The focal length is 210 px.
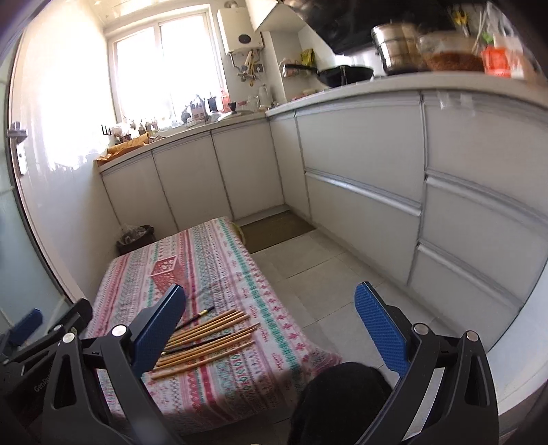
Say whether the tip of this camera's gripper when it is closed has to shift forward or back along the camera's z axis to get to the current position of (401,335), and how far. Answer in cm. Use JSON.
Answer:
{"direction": "back", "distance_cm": 6.6}

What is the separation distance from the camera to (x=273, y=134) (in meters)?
1.334

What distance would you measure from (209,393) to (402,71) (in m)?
1.101

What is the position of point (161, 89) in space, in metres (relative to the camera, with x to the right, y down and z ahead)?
(-1.029, -1.297, 1.492)

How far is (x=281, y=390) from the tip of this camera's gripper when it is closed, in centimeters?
31.5

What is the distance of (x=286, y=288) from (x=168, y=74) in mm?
2092

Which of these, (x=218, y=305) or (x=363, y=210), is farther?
(x=363, y=210)

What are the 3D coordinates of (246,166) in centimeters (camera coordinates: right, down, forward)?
(-16.4, -40.9, 140.1)

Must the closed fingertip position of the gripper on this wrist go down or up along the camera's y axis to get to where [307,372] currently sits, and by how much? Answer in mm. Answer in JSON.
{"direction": "down", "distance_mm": 224}

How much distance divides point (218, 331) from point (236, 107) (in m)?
1.510

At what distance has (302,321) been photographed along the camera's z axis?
2.457 feet

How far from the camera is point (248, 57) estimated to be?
145.4 centimetres

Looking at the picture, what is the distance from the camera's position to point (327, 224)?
1.114 m

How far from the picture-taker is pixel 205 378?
11.93 inches

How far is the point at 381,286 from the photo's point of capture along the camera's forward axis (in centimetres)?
79.2

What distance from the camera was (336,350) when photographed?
23.66 inches

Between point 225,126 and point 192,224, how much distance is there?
706mm

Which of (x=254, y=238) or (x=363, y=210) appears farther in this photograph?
(x=254, y=238)

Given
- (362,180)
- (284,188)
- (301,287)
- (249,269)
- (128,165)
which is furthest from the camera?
(284,188)

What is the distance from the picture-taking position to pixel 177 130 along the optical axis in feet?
5.189

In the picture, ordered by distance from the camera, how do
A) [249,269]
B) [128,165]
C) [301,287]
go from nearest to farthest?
[249,269] → [301,287] → [128,165]

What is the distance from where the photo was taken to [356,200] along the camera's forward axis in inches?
31.66

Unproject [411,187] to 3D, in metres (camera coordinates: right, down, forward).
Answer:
(0.421, -0.117, 0.519)

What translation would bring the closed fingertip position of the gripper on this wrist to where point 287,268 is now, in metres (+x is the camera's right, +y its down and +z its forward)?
(0.084, 0.179, 0.926)

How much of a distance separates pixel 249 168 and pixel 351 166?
2.694 feet

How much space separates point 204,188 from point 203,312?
1038mm
